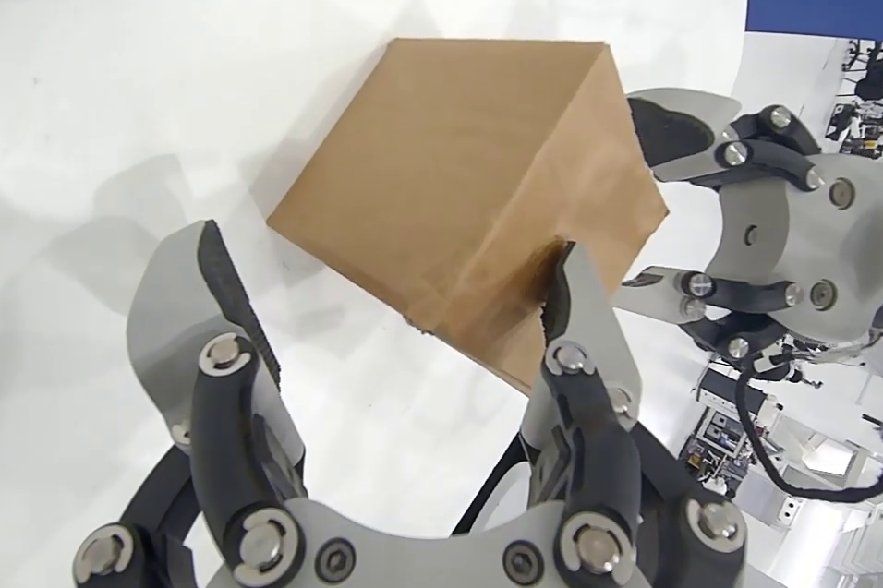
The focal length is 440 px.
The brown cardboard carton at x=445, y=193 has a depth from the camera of 11 centimetres.
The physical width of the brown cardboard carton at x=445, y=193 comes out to 11 centimetres.
